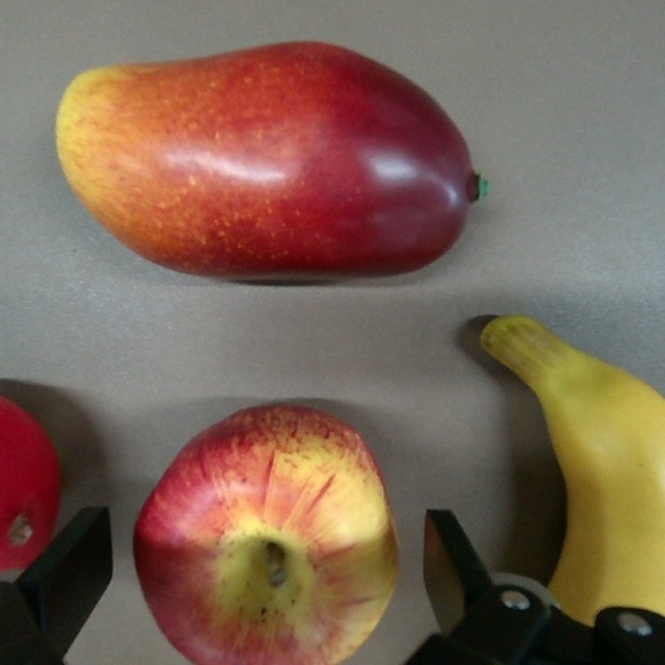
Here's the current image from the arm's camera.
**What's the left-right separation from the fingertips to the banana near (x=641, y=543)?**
right by 4.3 inches

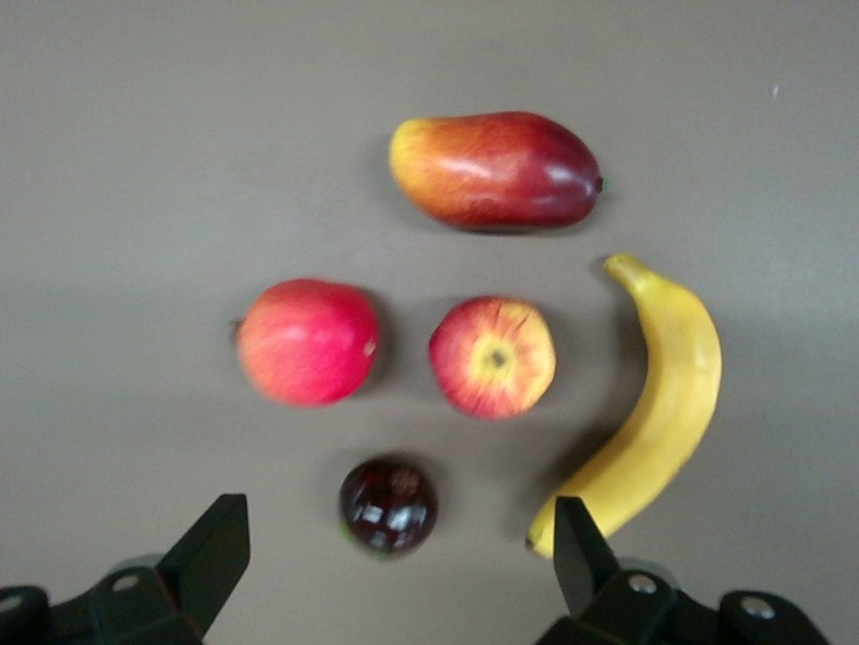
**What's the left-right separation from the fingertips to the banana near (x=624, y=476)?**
right by 4.8 inches

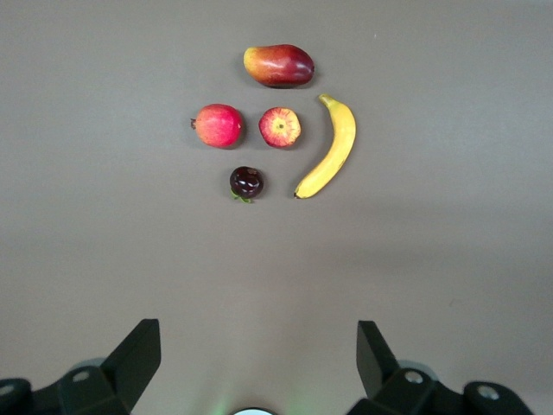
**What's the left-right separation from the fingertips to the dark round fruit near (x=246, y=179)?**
left by 1.9 inches

